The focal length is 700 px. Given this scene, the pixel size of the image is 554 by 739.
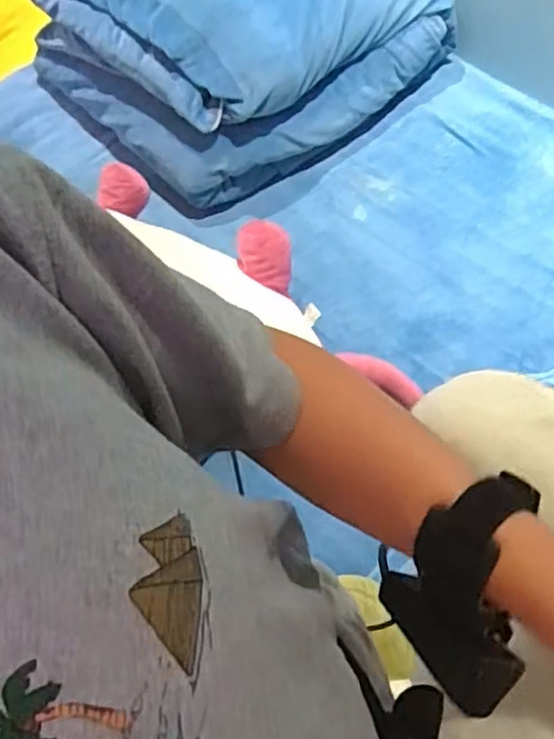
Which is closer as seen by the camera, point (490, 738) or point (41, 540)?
point (41, 540)

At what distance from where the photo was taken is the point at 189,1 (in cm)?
116.9

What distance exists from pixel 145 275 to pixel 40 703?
5.79 inches

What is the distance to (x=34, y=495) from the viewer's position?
0.615 ft

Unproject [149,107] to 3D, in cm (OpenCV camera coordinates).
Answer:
(-22.1, -46.3, 122.5)

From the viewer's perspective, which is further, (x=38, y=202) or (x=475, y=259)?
(x=475, y=259)

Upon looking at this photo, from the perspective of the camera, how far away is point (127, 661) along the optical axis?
0.628 ft

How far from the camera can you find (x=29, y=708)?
173mm

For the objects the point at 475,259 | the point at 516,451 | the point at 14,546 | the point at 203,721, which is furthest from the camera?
the point at 475,259

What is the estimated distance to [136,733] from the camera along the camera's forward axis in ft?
0.623

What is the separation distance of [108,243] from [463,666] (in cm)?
23.8

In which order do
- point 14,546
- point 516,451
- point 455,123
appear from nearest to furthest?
1. point 14,546
2. point 516,451
3. point 455,123

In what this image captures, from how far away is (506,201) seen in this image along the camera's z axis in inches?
48.77

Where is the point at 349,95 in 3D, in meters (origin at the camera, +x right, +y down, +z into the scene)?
(0.138, -0.520, 1.281)

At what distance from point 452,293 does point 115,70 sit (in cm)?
71.6

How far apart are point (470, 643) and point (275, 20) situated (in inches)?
42.61

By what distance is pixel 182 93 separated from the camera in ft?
3.766

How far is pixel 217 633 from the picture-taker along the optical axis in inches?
8.39

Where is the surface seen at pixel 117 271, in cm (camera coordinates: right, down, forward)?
(-5.9, -3.8, 26.7)

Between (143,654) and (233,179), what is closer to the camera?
(143,654)

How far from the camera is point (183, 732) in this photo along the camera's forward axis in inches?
7.87

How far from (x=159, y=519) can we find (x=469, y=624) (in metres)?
0.177

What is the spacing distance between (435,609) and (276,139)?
106.7 centimetres
